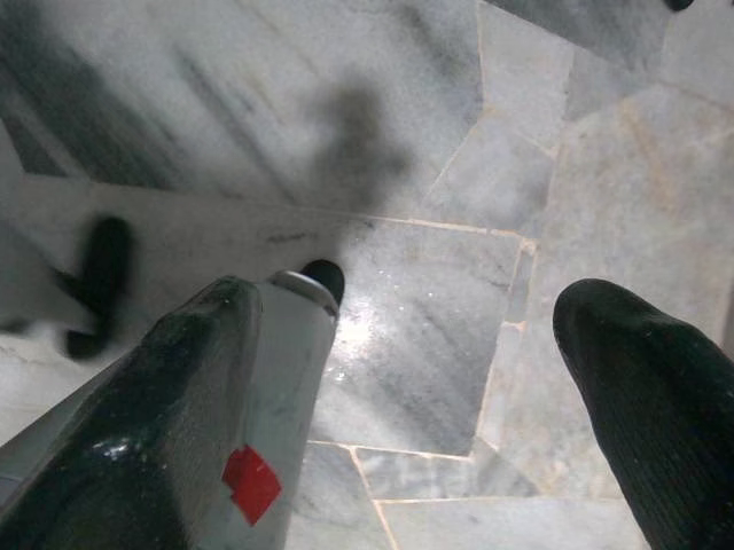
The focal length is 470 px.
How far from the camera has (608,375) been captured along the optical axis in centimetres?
8.0

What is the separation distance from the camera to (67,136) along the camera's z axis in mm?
623

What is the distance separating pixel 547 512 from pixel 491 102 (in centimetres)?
58.7

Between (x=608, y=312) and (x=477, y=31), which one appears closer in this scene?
(x=608, y=312)

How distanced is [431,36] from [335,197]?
251mm

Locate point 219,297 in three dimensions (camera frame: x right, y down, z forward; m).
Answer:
(-0.027, 0.005, 0.085)

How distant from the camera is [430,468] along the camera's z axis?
0.661 metres

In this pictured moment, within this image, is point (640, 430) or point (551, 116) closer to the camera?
point (640, 430)

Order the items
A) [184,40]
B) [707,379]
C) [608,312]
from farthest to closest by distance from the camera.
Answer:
[184,40] → [608,312] → [707,379]

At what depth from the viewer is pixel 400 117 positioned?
0.628 m

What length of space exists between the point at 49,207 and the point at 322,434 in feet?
1.581

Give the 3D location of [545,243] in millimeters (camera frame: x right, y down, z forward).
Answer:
(248, -36, 646)

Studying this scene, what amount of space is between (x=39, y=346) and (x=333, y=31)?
1.915ft

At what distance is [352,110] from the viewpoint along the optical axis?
62.5cm

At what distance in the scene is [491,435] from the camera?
0.663 m

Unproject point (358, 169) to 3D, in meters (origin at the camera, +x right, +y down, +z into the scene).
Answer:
(-0.011, -0.135, 0.630)

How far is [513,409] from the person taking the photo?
661mm

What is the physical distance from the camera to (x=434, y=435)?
2.158ft

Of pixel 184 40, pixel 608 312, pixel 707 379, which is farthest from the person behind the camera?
pixel 184 40

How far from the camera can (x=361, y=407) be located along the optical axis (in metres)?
0.650

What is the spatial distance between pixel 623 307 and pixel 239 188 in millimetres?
600

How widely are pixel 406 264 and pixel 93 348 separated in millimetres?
444

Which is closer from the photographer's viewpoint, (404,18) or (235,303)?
(235,303)
